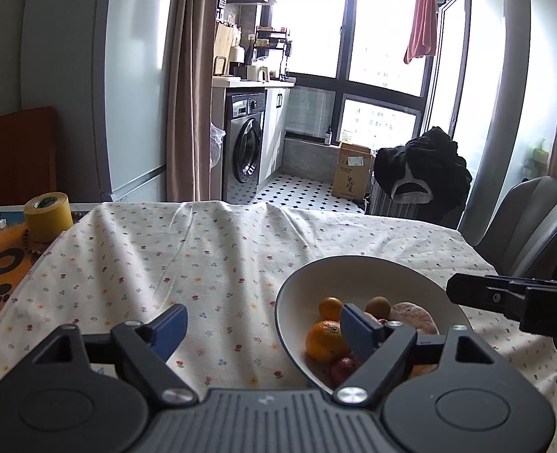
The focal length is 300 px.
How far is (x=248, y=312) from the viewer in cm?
29.2

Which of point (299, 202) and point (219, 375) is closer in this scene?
point (219, 375)

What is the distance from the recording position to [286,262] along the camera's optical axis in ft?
1.273

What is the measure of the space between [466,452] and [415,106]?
2.926m

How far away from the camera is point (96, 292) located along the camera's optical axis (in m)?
0.285

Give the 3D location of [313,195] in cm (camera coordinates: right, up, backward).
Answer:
(30.3, 26.7, -254.7)

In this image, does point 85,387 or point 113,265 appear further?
point 113,265

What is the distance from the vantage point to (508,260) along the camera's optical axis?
95.4cm

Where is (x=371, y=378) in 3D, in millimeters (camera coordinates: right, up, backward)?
(24, -37, -65)

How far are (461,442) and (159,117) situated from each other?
3.934 feet

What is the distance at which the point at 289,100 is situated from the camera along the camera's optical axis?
9.086 ft

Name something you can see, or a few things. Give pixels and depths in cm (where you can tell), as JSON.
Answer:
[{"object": "yellow tape roll", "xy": [47, 216], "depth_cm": 34.1}, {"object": "grey chair", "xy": [525, 222]}, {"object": "white bowl", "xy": [348, 271], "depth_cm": 33.6}]

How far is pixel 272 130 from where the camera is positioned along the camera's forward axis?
238.8 cm

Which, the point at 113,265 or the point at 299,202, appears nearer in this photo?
the point at 113,265

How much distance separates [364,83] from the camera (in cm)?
247.8

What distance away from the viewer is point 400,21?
6.842ft

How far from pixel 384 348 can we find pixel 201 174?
1.324m

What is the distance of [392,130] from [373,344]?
2912 mm
